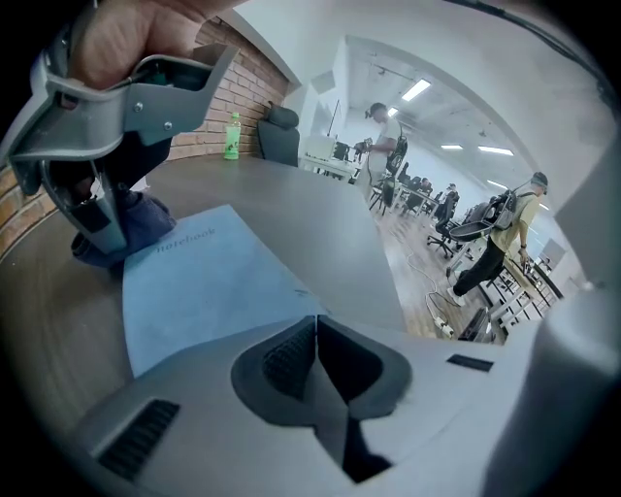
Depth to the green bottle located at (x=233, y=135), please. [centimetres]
50.7 cm.
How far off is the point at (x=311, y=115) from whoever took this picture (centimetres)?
126.6 cm.
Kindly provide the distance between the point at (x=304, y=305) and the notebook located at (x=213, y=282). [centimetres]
8.0 cm.
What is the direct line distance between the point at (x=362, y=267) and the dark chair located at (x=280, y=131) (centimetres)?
121.8 cm.
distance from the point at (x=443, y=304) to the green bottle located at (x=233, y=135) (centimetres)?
223.9 cm.
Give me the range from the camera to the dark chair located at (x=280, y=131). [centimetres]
95.0 cm.
